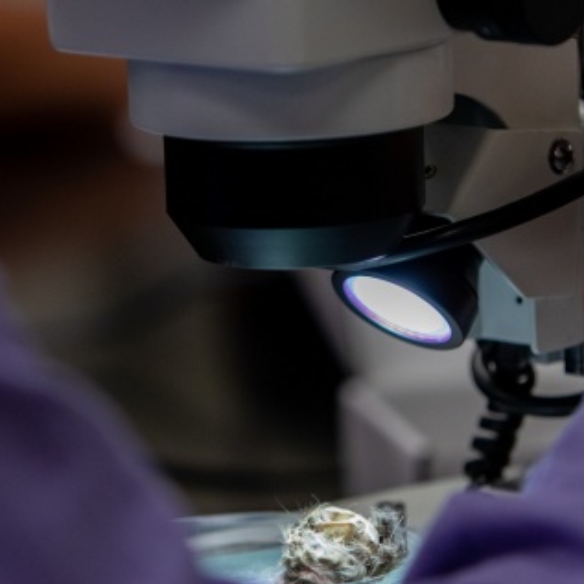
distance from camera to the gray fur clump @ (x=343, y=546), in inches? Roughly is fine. 34 inches
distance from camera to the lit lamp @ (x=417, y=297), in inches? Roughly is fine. 36 inches
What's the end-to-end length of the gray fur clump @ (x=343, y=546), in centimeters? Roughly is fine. 4 centimeters
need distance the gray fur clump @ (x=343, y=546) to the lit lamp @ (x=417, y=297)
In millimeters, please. 94 millimeters
